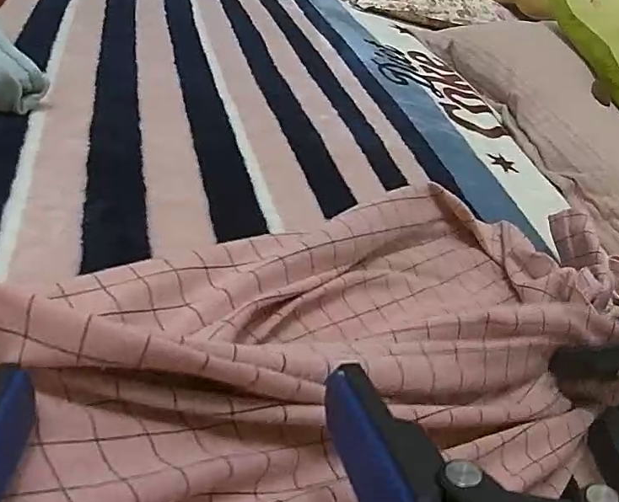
* **closest to lens, point (216,186) or point (115,209):** Point (115,209).
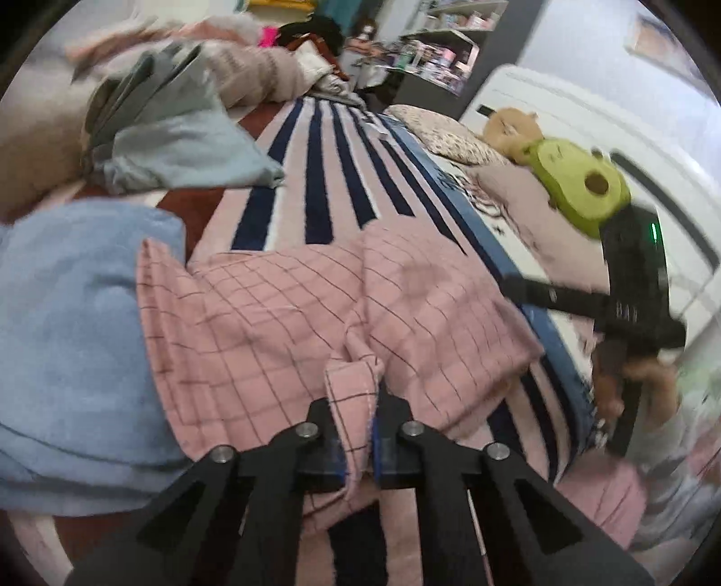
* **closest to lens, point (270,229) or point (332,268):** Point (332,268).
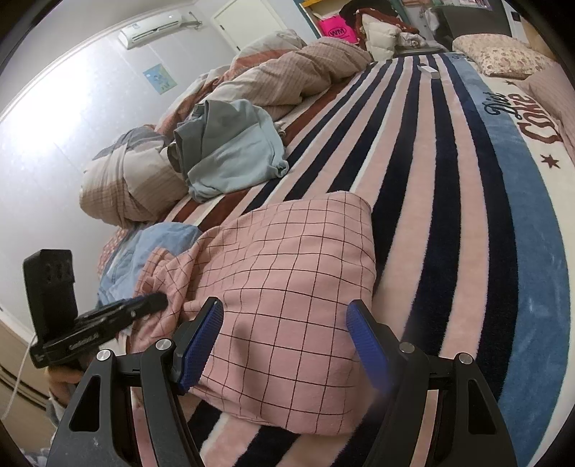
* **closest to lens, point (367,117) or point (279,262):** Point (279,262).
